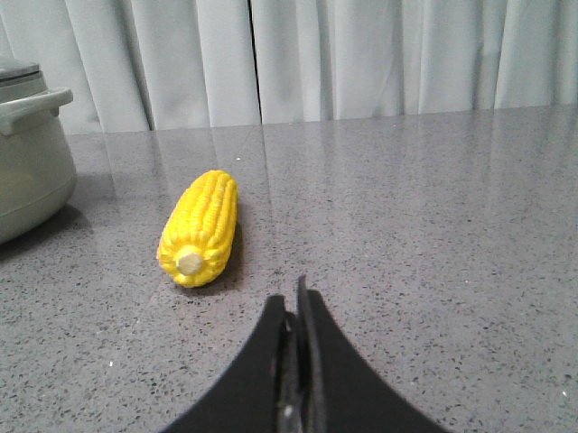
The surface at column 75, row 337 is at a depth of 269 mm.
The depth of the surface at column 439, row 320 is 256 mm.
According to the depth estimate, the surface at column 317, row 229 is 378 mm from the camera.
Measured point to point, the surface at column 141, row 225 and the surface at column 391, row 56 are 502 mm apart.
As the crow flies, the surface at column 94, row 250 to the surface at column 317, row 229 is 188 mm.
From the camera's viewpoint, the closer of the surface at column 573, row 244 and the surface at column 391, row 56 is the surface at column 573, row 244.
